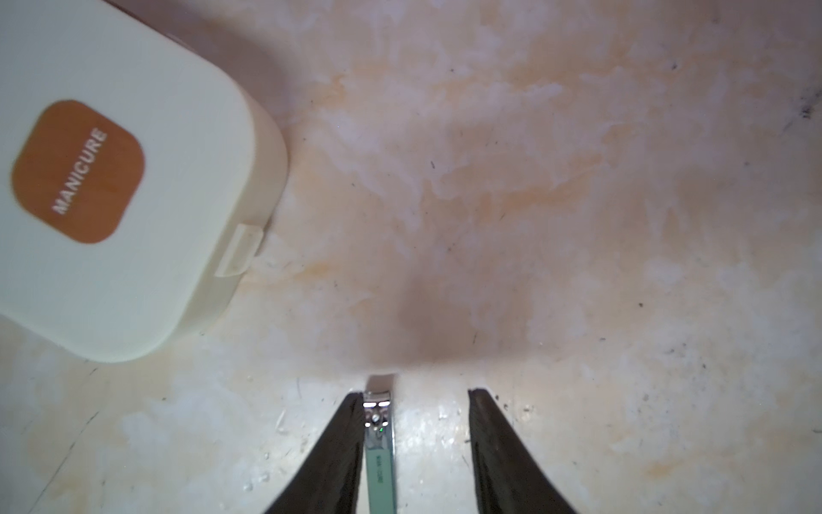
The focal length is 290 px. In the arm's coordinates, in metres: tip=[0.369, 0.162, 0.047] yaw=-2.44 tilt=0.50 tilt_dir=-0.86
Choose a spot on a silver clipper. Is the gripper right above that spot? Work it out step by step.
Silver clipper: at (378, 444)
Spot straight below the gripper: (413, 375)
Error right in the image ≈ -0.016 m
Error up in the image ≈ -0.030 m
Image right, in the arm's axes = (cos(yaw), sin(yaw)) = (cos(-2.44), sin(-2.44)) = (-0.764, -0.645)
Image up, in the arm's axes = (-sin(yaw), cos(yaw)) = (0.645, -0.764)
Move = error right × image right + error up × image up = -0.016 × (-0.764, -0.645) + (-0.030) × (0.645, -0.764) = (-0.007, 0.033) m
Goal = tip + move = (0.369, 0.162) + (-0.007, 0.033) = (0.362, 0.195) m
Length of the move = √((-0.007)² + 0.033²) = 0.034 m
Lined up (within 0.02 m)? 0.034 ≥ 0.02, so no
